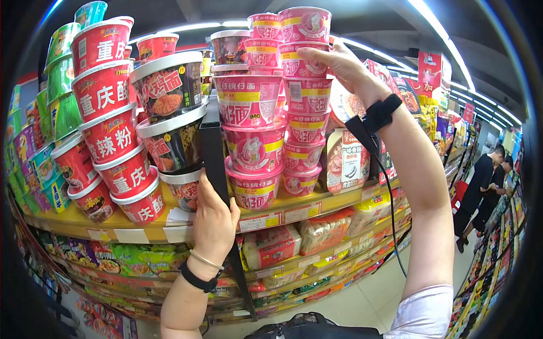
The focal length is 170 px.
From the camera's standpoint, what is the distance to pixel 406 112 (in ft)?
0.592

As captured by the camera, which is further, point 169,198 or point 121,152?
point 169,198

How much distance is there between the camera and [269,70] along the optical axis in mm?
344

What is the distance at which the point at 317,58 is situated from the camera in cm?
22.4

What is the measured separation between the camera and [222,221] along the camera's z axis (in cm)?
25.6

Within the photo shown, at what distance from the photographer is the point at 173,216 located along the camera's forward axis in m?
0.313

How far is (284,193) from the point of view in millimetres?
391

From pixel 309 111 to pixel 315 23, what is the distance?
15.9cm

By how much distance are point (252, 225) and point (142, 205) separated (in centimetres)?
23.0

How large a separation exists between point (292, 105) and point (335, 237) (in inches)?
17.96

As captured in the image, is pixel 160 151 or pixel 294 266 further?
pixel 294 266

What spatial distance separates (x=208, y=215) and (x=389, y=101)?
0.322m

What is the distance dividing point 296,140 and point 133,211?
359 millimetres

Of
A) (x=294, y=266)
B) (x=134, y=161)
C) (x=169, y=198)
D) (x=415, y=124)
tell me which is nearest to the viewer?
(x=415, y=124)

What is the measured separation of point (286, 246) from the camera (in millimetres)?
475

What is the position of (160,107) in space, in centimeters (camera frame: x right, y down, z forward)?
(-16.9, -8.7, 22.3)

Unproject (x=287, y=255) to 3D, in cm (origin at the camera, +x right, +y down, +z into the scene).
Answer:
(5.9, 29.6, 49.4)

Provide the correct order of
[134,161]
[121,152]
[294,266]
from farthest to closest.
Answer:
[294,266]
[134,161]
[121,152]

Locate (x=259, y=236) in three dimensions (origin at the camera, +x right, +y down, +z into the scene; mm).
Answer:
(-29, 222, 494)

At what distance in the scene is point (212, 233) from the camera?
24.8cm

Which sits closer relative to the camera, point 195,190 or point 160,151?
point 160,151

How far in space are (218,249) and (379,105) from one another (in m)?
0.327

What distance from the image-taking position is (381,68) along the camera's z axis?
14.54 inches
